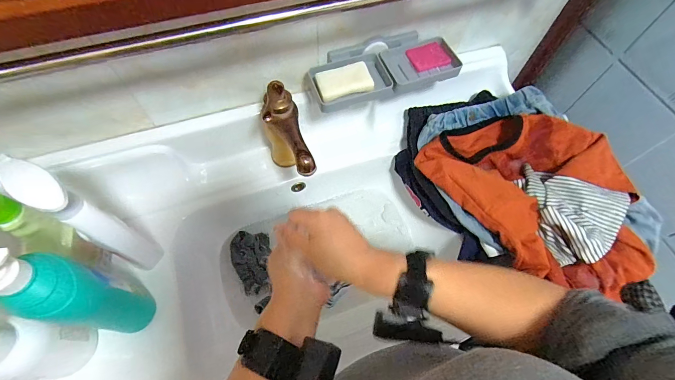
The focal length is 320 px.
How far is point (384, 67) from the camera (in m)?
0.549
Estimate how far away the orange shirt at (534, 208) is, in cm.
55.8
